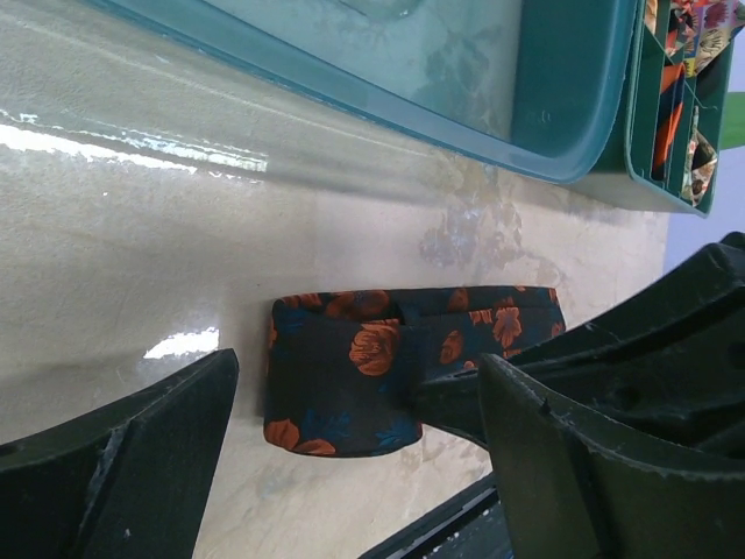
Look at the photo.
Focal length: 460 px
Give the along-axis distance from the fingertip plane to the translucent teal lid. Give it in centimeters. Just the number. 24.0
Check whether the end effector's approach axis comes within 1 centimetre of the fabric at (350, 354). No.
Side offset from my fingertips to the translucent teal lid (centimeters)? 10.2 to the right
